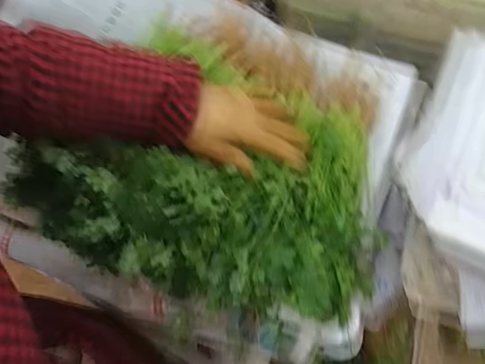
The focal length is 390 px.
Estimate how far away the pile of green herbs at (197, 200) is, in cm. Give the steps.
Opposite edges: (7, 174), (366, 174)
Actual span ≈ 45.1 cm
Span in pixels = 366 - 7 = 359 px
Depth = focal length * actual span / span in pixels = 390 * 45.1 / 359 = 49.0 cm
